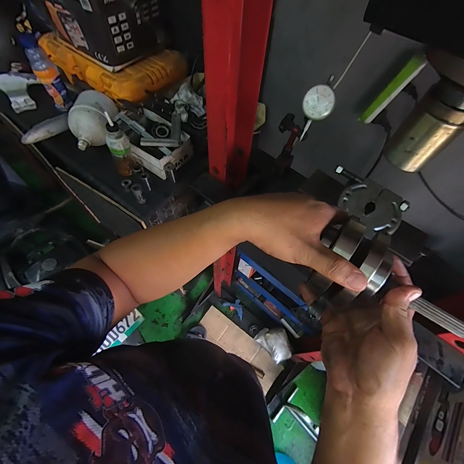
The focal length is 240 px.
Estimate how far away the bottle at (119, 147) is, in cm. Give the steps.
Edge pixels: (104, 111), (131, 174)
Real span: about 19.0 cm
Apparent span = sqrt((131 - 104)^2 + (174 - 111)^2) = 69 px
Distance = focal length * real span / apparent span = 240 * 19.0 / 69 = 66.1 cm
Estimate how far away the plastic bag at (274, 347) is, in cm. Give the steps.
Edge pixels: (263, 328), (290, 358)
Real span: about 21.5 cm
Apparent span = sqrt((290 - 263)^2 + (358 - 328)^2) = 40 px
Distance = focal length * real span / apparent span = 240 * 21.5 / 40 = 129.0 cm
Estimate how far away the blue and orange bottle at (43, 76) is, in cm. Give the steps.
Edge pixels: (20, 34), (69, 107)
Real span: about 27.5 cm
Apparent span = sqrt((69 - 20)^2 + (107 - 34)^2) = 88 px
Distance = focal length * real span / apparent span = 240 * 27.5 / 88 = 75.0 cm
